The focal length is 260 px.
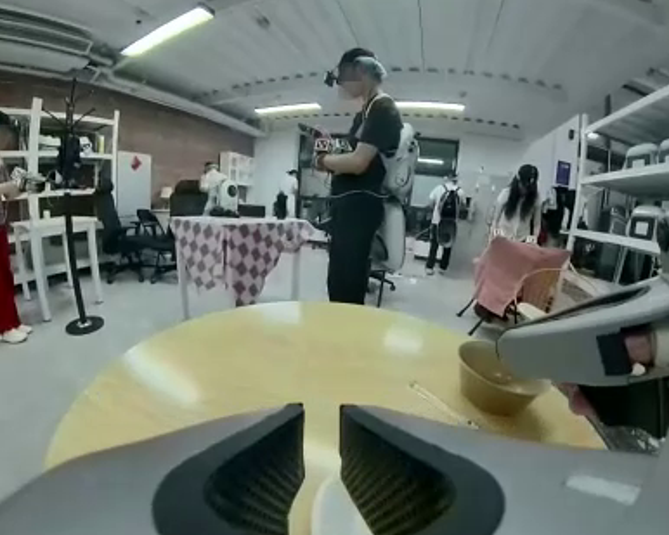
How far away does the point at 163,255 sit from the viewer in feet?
9.973

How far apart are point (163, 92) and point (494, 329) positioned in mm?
5206

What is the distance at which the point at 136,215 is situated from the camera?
116.50 inches

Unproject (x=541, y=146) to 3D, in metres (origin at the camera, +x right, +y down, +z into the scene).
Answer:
(4.010, -2.370, 4.166)

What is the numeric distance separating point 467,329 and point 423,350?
6.862 feet

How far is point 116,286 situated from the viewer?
226.0cm

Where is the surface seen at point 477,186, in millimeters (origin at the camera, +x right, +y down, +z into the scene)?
(2673, -1535, 4537)

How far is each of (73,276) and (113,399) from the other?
195.4cm

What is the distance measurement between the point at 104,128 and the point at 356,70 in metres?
3.368

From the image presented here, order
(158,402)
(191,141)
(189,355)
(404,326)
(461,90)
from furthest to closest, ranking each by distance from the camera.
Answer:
(191,141) → (461,90) → (404,326) → (189,355) → (158,402)

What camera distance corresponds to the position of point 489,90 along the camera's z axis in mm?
3047

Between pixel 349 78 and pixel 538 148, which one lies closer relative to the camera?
pixel 349 78

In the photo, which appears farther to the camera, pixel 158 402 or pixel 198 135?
pixel 198 135

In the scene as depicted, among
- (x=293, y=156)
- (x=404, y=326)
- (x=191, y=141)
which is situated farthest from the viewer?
(x=293, y=156)

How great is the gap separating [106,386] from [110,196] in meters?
3.362

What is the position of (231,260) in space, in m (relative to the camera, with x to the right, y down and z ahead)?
(-0.549, -0.040, 1.338)

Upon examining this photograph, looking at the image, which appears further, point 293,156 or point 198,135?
point 293,156

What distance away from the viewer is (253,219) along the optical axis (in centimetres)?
175.0

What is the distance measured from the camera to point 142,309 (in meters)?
1.893

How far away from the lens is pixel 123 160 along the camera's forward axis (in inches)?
104.44

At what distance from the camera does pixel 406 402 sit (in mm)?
269

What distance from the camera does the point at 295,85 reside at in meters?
3.641

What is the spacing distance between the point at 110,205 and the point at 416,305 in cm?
360.3
